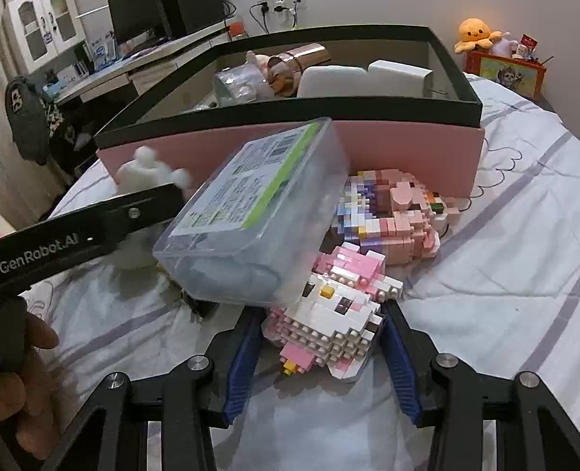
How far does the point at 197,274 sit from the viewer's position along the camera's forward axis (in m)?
0.099

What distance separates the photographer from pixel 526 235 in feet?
0.392

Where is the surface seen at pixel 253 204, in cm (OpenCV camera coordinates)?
(-1.3, -1.1, 9.9)

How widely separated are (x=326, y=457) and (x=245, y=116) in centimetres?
16.5

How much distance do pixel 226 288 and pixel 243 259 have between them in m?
0.017

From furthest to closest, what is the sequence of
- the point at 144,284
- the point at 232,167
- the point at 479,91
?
the point at 479,91
the point at 144,284
the point at 232,167

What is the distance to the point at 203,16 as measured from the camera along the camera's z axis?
1.051m

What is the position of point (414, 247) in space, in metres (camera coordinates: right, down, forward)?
(0.055, 0.005, 0.123)

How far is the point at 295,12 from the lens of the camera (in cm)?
109.7

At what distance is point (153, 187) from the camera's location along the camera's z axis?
15.2cm

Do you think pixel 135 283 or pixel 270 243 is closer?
pixel 270 243

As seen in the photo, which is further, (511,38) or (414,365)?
(511,38)

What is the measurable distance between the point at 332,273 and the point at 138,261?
0.115 meters

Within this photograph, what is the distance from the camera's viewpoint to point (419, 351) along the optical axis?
7.8cm

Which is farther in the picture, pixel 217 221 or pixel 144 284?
pixel 144 284

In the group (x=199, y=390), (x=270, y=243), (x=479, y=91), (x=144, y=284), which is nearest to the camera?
(x=199, y=390)

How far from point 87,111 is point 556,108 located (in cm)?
267.2

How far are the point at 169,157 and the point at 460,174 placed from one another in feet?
0.610

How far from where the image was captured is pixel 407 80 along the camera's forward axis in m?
0.189

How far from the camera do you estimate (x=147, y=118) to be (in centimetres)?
25.4

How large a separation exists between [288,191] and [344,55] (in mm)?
289

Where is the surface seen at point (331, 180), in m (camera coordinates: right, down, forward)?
(0.018, -0.025, 0.128)

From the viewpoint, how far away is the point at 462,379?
0.203 ft
